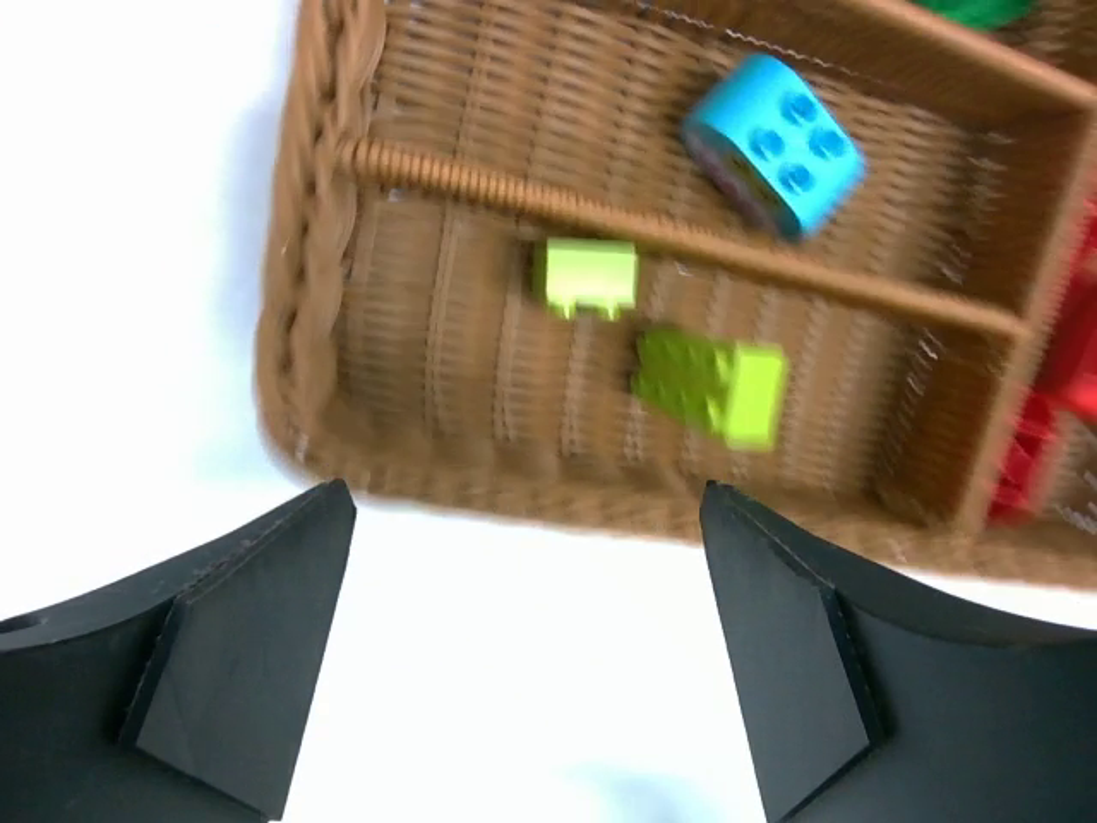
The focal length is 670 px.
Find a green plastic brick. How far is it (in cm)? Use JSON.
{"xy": [580, 273], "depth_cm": 23.0}
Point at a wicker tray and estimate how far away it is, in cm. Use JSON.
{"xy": [458, 129], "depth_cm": 24.6}
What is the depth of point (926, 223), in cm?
29.4
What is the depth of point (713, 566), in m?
0.140
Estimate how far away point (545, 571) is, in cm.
30.0
